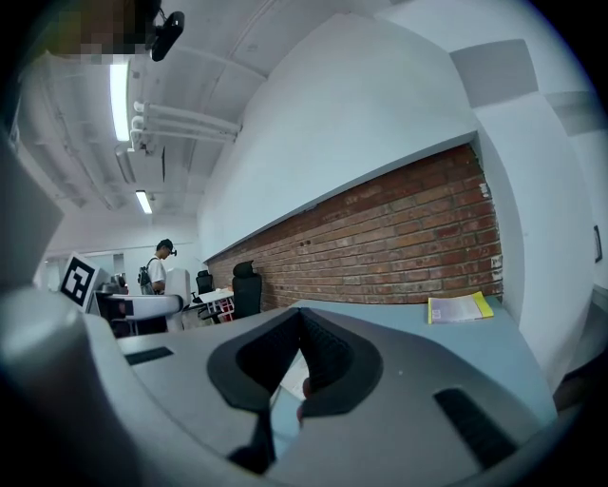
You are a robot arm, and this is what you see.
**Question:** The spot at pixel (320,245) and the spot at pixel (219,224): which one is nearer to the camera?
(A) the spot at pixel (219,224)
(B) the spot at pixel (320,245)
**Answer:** B

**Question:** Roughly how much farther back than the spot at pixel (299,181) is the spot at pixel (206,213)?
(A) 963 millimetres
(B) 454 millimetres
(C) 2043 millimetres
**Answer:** C

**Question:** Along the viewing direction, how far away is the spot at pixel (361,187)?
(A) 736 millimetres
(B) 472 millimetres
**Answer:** A

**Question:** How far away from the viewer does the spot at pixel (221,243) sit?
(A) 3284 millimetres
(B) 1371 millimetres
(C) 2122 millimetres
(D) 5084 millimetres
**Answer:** C

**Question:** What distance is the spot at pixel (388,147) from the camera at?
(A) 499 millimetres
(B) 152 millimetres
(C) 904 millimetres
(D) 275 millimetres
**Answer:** A

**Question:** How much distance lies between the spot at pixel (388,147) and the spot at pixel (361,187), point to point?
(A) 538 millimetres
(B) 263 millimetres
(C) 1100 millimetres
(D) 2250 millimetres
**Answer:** B

